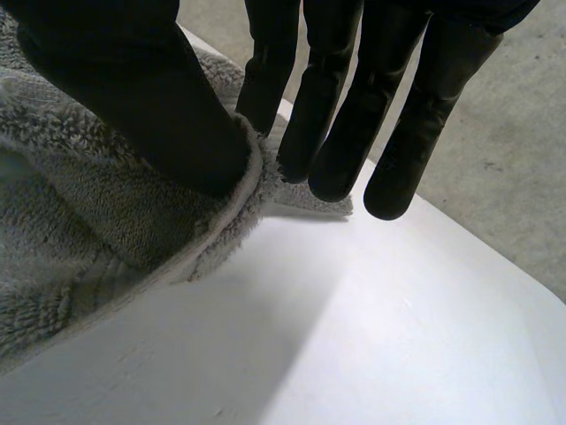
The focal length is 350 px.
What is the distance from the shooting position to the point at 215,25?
69.8 centimetres

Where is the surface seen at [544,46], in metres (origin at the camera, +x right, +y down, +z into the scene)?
(0.379, -0.234, 0.495)

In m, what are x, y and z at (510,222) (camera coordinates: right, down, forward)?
(0.386, 0.022, 0.578)

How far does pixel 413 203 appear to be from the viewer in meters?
0.571

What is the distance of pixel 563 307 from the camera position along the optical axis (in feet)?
1.773

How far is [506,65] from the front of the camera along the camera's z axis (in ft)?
1.704

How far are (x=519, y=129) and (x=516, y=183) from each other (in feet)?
0.281

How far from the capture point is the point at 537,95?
513 millimetres

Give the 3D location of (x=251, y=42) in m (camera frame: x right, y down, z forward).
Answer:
(-0.055, -0.325, 0.677)

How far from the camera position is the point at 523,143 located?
0.538m

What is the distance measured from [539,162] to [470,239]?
0.157 metres

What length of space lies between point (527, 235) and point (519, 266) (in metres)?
0.055

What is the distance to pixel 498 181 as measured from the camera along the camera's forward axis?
1.864ft

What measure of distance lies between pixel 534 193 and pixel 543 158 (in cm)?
5.7

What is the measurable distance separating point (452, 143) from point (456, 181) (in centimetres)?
6.6

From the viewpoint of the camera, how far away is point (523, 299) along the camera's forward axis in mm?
470

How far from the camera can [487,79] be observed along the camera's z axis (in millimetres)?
534

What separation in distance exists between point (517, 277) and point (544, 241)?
0.279 ft
